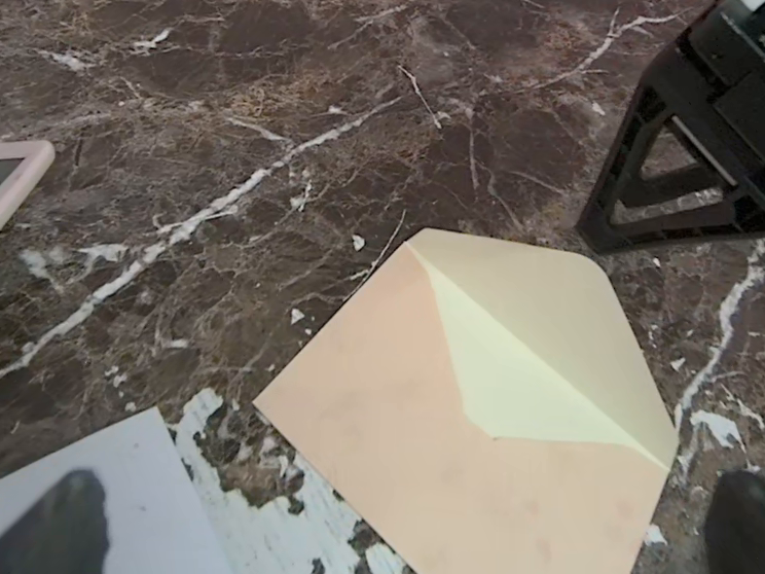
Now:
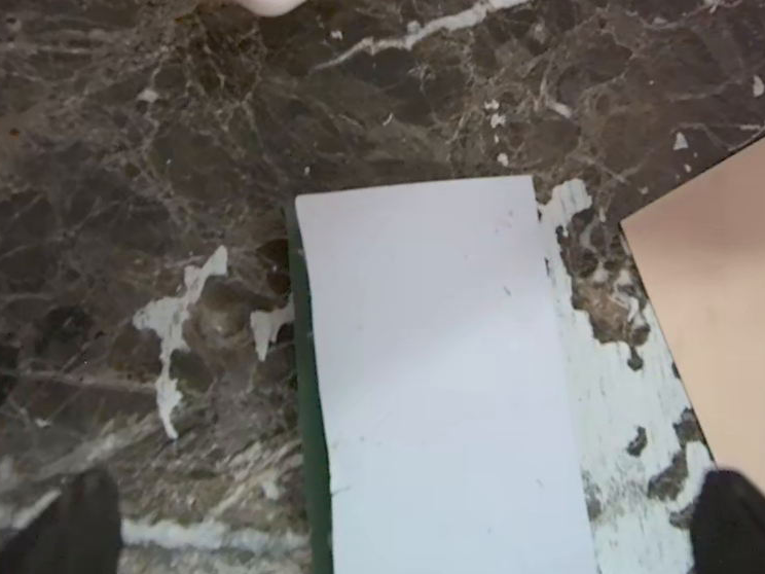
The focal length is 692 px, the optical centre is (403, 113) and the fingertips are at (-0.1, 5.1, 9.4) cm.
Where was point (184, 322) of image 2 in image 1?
out of view
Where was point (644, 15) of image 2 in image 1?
[239, 241]
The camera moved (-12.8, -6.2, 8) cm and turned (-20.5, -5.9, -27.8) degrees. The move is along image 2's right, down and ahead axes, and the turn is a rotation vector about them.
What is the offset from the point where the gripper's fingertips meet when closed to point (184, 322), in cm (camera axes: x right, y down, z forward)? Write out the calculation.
Same point in image 1: out of view, so can't triangulate
Estimated depth ≈ 17.6 cm
Right of the camera ≈ -5.6 cm
Down from the camera ≈ 5.0 cm
Offset = (right, down, depth) - fingertips = (-5.6, 5.0, 17.6) - (-0.1, 5.1, 9.4) = (-5.5, -0.1, 8.2) cm
Is that point where the fingertips would close? no
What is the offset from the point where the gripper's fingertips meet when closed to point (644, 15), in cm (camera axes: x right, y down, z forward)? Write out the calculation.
Same point in image 1: (239, 241)
Lens distortion: small
With the camera's turn undone = (239, 241) rotated by (20.5, 5.9, 27.8) degrees = (328, -74)
Shift in x = 328 - 644 = -316 px
Pixels from centre = 328 - 403 = -75 px
Depth = (focal length · move right - pixels from centre · move ahead) / shift = (692 · (-12.8) - (-75) · 8) / (-316) = (-8857.6 - (-600)) / (-316) = -8257.6 / (-316) = 26.1 cm
Right of the camera ≈ 9.1 cm
Down from the camera ≈ -3.5 cm
Offset = (right, down, depth) - fingertips = (9.1, -3.5, 26.1) - (-0.1, 5.1, 9.4) = (9.2, -8.6, 16.7) cm
Is that point where the fingertips would close? no
